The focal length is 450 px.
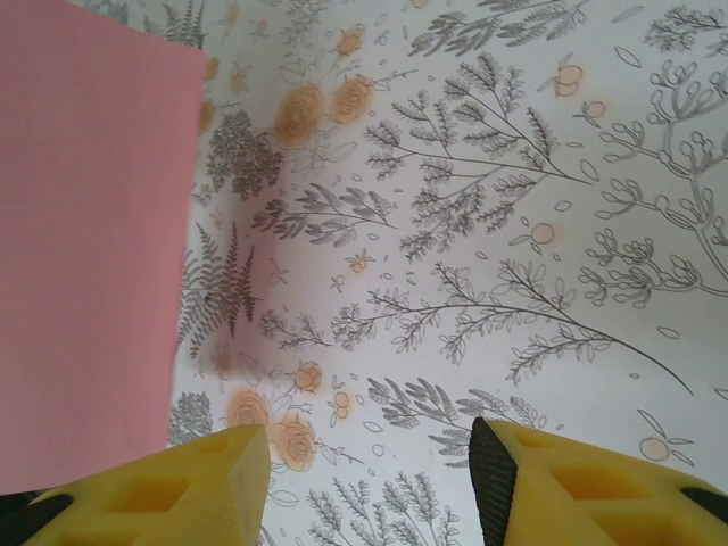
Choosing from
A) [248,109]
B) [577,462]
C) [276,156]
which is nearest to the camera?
[577,462]

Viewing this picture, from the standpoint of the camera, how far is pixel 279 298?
272 mm

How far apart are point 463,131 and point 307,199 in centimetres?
10.1

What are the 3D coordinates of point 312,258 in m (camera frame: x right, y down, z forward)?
(-0.032, -0.008, 0.261)

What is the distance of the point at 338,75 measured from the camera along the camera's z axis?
0.877 feet

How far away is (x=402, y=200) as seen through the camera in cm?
23.0

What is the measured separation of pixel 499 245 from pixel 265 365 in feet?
0.52

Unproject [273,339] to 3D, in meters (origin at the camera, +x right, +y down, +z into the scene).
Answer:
(-0.057, 0.041, 0.270)

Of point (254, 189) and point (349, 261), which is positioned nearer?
point (349, 261)

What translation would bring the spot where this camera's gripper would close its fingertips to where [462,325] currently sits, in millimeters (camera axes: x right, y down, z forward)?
(42, -11, 110)

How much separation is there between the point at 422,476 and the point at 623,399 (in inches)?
3.69

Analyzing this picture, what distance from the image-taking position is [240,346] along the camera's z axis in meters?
0.29

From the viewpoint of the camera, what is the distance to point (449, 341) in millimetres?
206

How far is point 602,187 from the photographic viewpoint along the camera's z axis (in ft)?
0.58

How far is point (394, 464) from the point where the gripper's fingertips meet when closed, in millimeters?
134

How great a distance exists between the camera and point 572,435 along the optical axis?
172mm

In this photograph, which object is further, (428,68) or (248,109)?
(248,109)

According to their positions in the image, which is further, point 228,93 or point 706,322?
point 228,93

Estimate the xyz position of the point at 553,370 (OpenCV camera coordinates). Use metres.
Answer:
(0.075, 0.040, 0.179)

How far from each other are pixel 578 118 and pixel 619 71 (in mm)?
23

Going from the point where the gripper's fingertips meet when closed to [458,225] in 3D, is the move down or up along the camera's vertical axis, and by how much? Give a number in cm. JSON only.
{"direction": "up", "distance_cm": 5.8}

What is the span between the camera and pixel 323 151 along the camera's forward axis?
26.7 centimetres

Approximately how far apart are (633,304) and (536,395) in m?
0.05

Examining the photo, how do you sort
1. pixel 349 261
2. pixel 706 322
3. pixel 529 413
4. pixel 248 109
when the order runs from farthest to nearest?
pixel 248 109, pixel 349 261, pixel 529 413, pixel 706 322

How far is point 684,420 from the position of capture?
153mm

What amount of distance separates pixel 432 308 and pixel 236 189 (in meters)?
0.17

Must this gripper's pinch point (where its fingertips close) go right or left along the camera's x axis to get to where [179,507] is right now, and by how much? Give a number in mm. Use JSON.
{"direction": "left", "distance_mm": 27}
